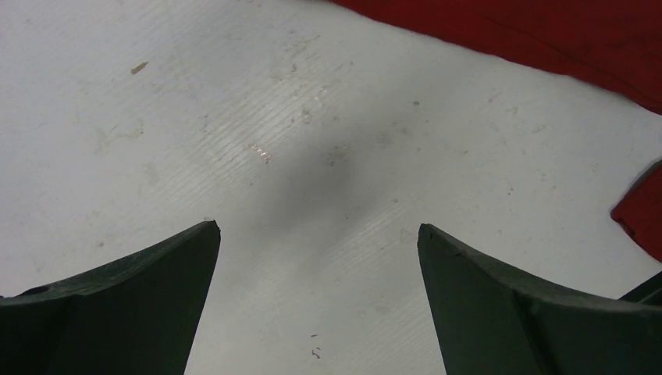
the cloth at pixel (589, 39) L-R distance from jaws ... Right by 18 cm.
